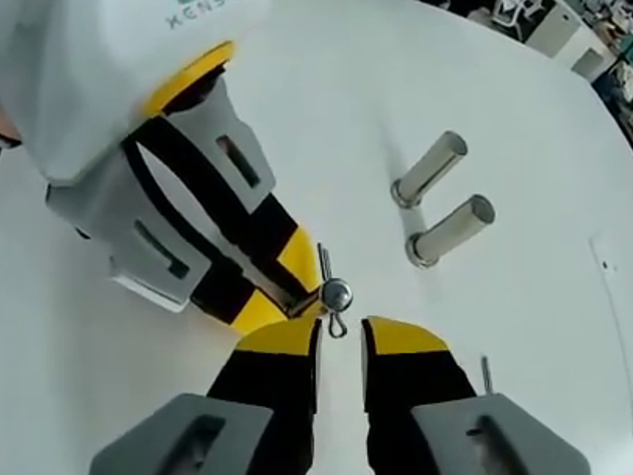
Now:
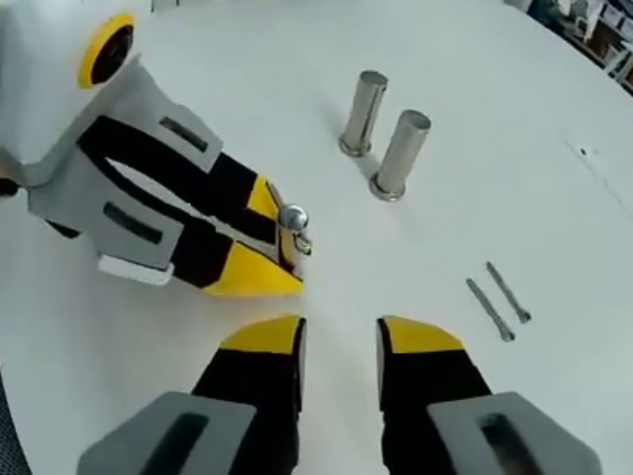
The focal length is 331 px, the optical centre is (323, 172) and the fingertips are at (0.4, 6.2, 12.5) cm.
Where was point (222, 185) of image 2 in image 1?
[260, 229]
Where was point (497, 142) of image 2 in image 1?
[536, 234]
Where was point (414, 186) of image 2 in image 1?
[449, 264]
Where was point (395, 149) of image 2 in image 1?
[449, 225]
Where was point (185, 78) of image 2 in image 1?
[254, 55]
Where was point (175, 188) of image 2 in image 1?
[218, 213]
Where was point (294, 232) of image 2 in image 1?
[330, 309]
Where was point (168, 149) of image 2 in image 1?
[216, 173]
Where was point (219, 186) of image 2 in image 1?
[256, 229]
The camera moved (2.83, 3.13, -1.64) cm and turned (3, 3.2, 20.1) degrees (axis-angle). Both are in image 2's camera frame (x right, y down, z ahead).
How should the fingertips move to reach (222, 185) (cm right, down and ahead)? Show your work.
In image 1: (260, 229)
Lens distortion: small
Corrected for the turn = (260, 229) rotated by (-3, -3.2, -20.1) degrees = (267, 269)
Disparity in y = 269 − 185 = 84 px
Pixels from centre = 269 − 172 = 97 px
Depth = (focal length × move down − pixels from centre × move ahead) ÷ disparity = (331 × 3.13 − 97 × (-1.64)) ÷ 84 = (1036.03 − (-159.08)) ÷ 84 = 1195.11 ÷ 84 = 14.2 cm
Right of the camera = (x − centre x) × depth ÷ focal length = (222 − 323) × 14.2 ÷ 331 = -4.3 cm
Down from the camera = (y − centre y) × depth ÷ focal length = (185 − 172) × 14.2 ÷ 331 = 0.6 cm
Offset = (right, down, depth) − fingertips = (-4.3, 0.6, 14.2) − (0.4, 6.2, 12.5) = (-4.7, -5.6, 1.7) cm
Would the fingertips close on that exact spot? no
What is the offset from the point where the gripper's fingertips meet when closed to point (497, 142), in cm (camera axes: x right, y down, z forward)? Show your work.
In image 1: (536, 234)
Lens distortion: noticeable, but triangulation still works here
Corrected for the turn = (536, 234) rotated by (-3, -3.2, -20.1) degrees = (523, 177)
Disparity in y = 177 − 142 = 35 px
Pixels from centre = 177 − 172 = 5 px
Depth = (focal length × move down − pixels from centre × move ahead) ÷ disparity = (331 × 3.13 − 5 × (-1.64)) ÷ 35 = (1036.03 − (-8.2)) ÷ 35 = 1044.23 ÷ 35 = 29.8 cm
Right of the camera ≈ 17.4 cm
Down from the camera ≈ -2.9 cm
Offset = (right, down, depth) − fingertips = (17.4, -2.9, 29.8) − (0.4, 6.2, 12.5) = (17.0, -9.1, 17.3) cm
Would the fingertips close on that exact spot? no
